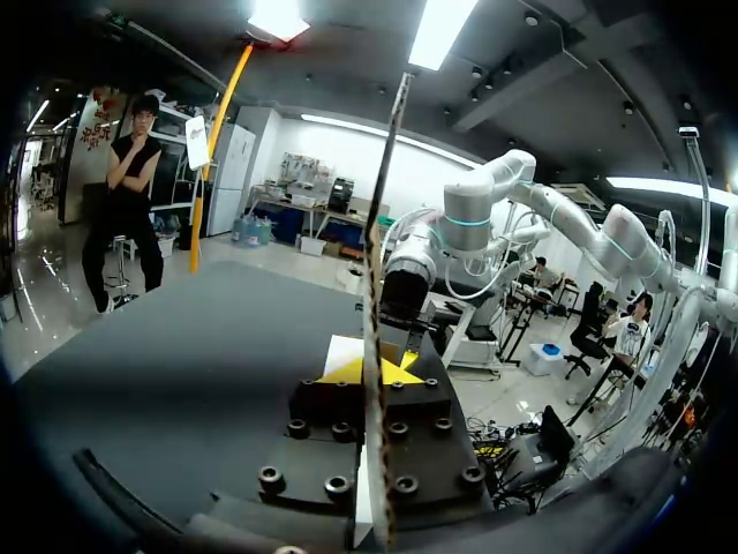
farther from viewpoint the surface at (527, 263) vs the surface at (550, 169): surface at (550, 169)
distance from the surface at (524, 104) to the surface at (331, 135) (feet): 12
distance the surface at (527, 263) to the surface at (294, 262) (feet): 10
